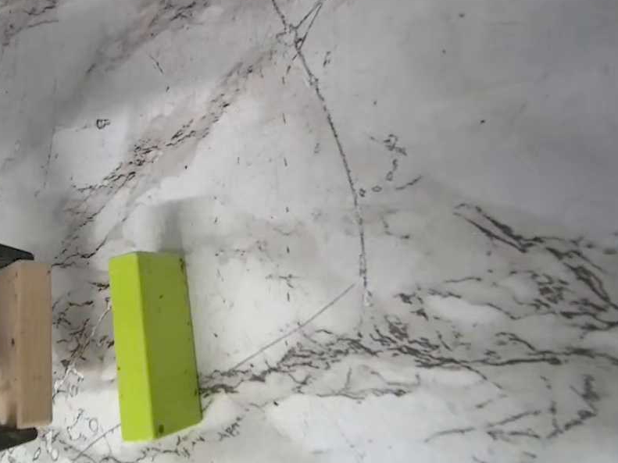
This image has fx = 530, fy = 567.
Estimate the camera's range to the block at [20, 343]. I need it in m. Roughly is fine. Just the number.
0.18
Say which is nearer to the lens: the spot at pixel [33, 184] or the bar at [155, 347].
bar at [155, 347]
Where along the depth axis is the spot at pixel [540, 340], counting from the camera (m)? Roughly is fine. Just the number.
0.16
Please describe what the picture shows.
A lime-green rectangular block rests on a marble-patterned surface, with a light wood-coloured block and dark gripper parts at the left edge.
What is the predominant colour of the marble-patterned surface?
White and grey
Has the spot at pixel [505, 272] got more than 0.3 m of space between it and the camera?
no
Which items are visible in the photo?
Two blocks, a marble-patterned surface, gripper parts
